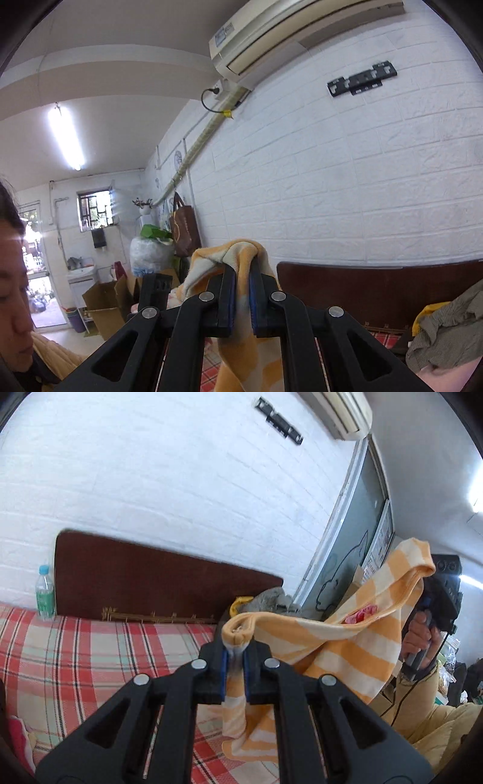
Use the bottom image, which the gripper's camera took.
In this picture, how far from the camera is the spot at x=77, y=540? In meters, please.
0.309 m
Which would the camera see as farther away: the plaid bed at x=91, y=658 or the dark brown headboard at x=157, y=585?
the dark brown headboard
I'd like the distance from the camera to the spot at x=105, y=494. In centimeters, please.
31.6 cm
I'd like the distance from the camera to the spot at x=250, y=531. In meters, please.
0.619 m
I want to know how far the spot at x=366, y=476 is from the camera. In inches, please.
32.5 in
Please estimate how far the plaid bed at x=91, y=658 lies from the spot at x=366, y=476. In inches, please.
61.1 in
